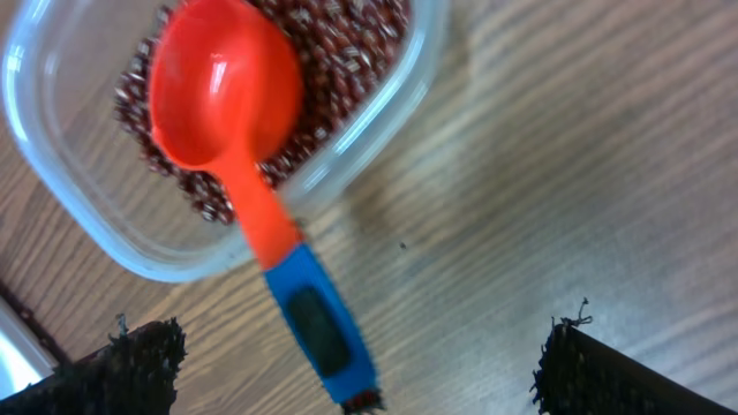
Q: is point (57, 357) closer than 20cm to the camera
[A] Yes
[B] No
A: B
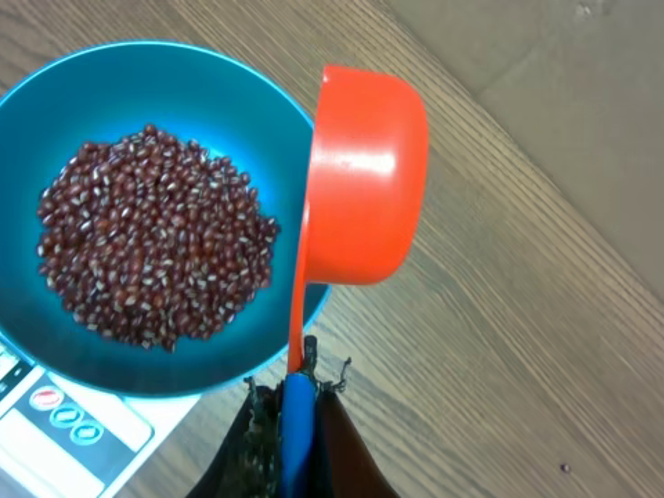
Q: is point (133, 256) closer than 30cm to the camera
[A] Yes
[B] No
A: A
